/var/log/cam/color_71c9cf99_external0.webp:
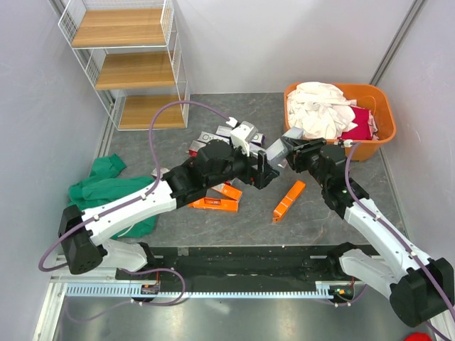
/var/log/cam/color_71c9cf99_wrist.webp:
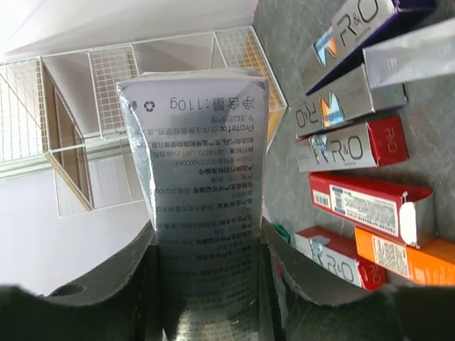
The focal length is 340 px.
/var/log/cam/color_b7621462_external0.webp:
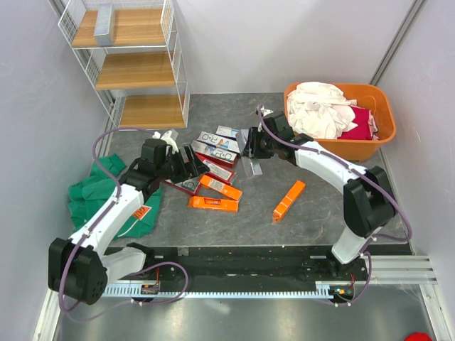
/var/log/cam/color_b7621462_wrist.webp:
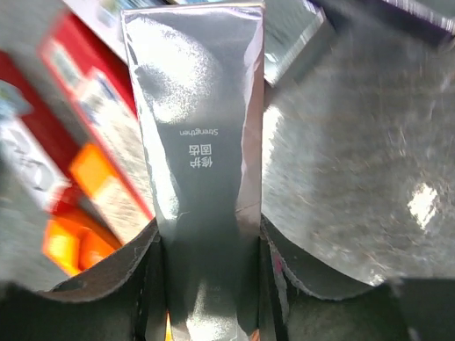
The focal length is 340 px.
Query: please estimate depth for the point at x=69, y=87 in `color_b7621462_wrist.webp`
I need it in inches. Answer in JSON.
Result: {"value_in": 10.8}
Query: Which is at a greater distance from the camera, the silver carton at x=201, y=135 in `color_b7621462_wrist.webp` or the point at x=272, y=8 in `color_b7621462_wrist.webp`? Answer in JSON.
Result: {"value": "point at x=272, y=8 in `color_b7621462_wrist.webp`"}
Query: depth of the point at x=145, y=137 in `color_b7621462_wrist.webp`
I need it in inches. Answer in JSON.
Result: {"value_in": 3.8}
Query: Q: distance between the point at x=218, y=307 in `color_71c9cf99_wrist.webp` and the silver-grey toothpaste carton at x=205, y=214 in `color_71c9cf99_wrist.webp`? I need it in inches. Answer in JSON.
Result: {"value_in": 1.3}
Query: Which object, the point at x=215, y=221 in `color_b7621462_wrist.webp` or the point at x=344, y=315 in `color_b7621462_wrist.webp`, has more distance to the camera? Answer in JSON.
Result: {"value": "point at x=215, y=221 in `color_b7621462_wrist.webp`"}
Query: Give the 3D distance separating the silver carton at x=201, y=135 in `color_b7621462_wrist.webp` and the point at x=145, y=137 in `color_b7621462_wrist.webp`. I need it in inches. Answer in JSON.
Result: {"value_in": 0.6}
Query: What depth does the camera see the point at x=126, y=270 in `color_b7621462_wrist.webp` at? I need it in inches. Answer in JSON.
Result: {"value_in": 3.3}
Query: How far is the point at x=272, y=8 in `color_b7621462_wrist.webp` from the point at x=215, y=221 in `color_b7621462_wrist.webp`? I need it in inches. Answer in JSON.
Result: {"value_in": 5.9}
